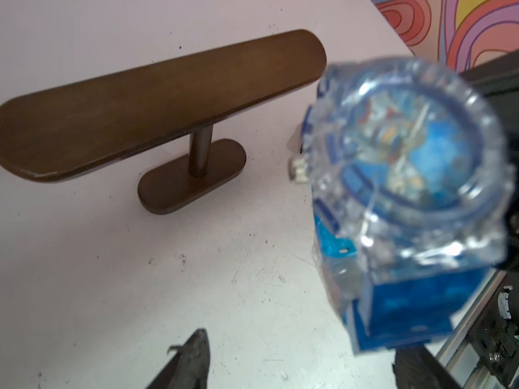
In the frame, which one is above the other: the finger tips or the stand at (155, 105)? In the frame, the stand at (155, 105) is above the finger tips.
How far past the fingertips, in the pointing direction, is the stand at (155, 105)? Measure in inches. 4.9 in more.
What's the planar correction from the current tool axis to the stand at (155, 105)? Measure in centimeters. You'd move 9.4 cm to the left and 4.7 cm up.
